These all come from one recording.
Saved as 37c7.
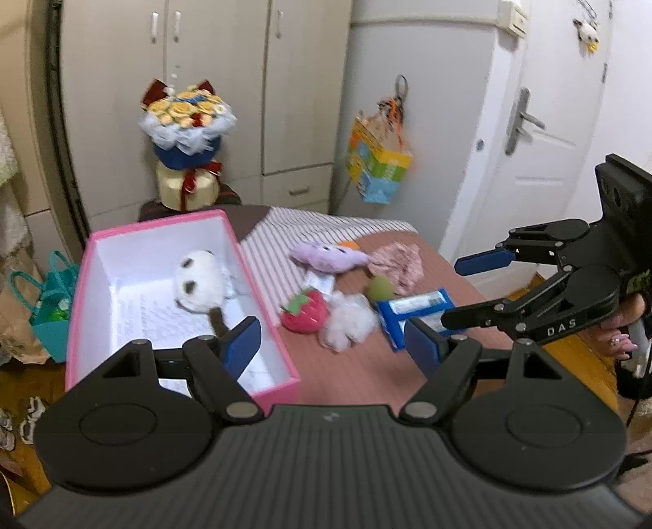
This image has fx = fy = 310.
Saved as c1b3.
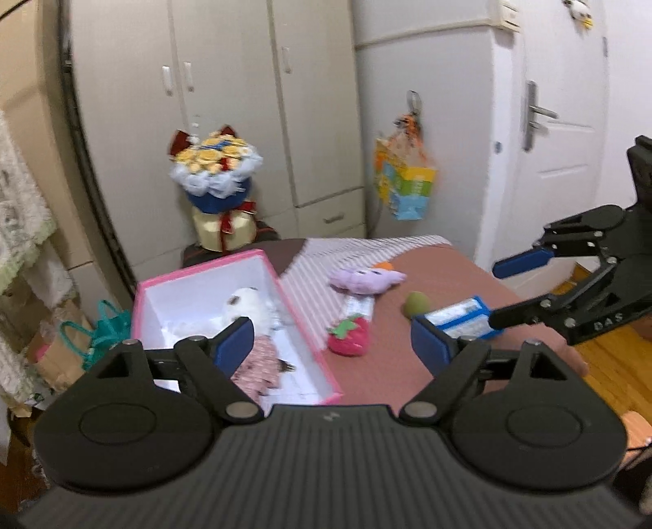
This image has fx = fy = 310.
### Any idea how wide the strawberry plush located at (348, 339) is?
6 cm

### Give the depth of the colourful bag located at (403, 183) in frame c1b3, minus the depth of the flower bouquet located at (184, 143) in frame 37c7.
28 cm

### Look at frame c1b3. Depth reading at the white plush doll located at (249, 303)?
43 cm

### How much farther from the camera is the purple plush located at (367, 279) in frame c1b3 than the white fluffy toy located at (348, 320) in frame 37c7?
10 cm

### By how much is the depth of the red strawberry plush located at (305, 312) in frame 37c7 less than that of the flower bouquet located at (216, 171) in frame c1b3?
37 cm

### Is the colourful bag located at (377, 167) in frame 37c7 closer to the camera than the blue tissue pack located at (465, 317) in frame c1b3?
No

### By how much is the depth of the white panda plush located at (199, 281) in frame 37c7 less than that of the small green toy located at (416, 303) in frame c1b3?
9 cm

